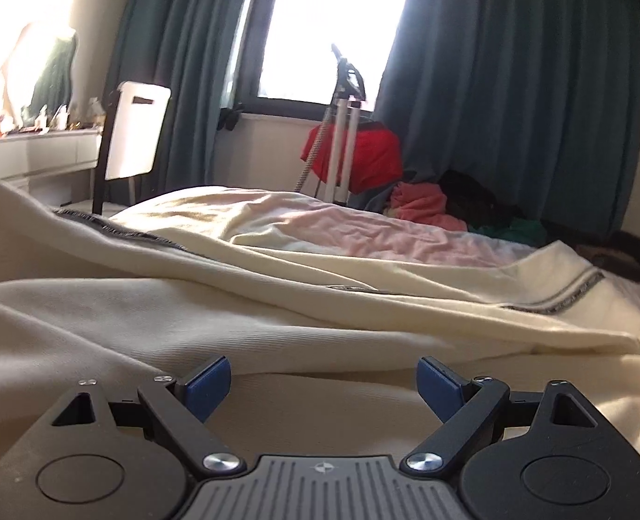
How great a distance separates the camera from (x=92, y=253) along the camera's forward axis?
181 mm

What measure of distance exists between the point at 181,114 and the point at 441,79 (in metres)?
1.317

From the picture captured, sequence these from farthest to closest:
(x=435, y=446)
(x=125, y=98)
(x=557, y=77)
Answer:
1. (x=557, y=77)
2. (x=125, y=98)
3. (x=435, y=446)

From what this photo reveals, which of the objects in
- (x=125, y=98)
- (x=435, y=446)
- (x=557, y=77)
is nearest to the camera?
(x=435, y=446)

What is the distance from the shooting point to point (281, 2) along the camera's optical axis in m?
1.563

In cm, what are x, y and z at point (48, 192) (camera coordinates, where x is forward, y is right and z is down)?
(127.5, -131.0, -34.6)

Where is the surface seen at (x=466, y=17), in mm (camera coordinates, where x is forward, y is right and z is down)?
(1344, 738, -1259)

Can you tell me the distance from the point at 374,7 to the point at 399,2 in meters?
0.137

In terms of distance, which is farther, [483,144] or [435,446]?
[483,144]

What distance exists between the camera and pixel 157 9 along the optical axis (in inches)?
56.22

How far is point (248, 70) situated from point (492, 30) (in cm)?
134.3

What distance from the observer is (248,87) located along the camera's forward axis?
174.1 centimetres

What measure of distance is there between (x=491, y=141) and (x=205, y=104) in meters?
1.466

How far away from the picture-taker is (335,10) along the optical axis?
5.073 feet

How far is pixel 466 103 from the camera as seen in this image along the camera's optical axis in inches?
59.40

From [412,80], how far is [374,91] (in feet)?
0.651

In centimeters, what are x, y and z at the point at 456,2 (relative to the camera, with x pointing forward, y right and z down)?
(131.8, 69.2, -134.2)

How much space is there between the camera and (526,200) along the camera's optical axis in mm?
1601

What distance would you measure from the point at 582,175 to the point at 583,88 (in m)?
0.526

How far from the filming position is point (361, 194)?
4.953 feet

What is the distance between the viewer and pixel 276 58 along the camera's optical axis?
5.525 ft

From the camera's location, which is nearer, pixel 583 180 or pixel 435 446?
pixel 435 446

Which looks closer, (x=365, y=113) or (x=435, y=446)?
(x=435, y=446)
